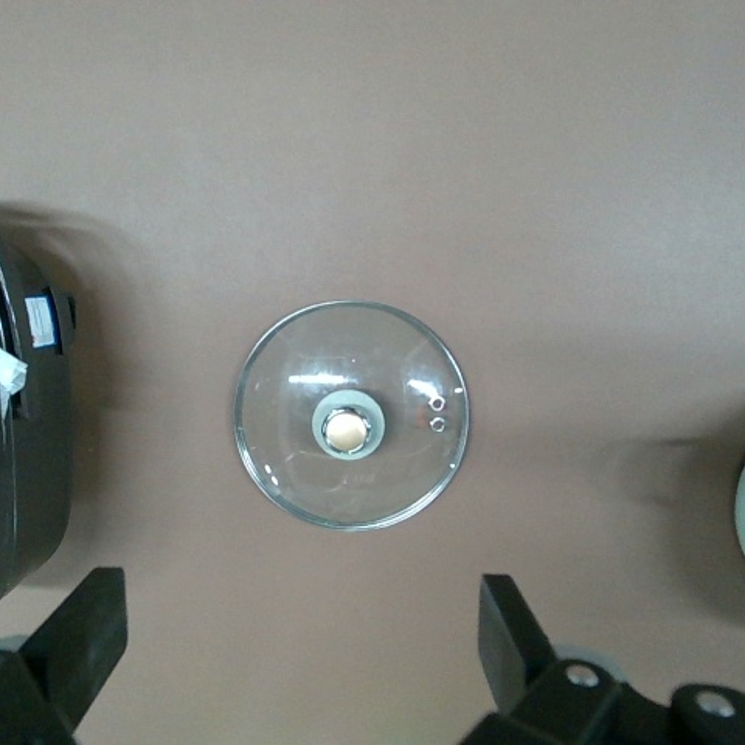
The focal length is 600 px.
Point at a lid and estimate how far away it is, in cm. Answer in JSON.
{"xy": [351, 415], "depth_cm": 56.0}
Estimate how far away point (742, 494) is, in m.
0.57
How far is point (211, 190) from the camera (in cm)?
59.2
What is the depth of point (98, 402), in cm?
63.8
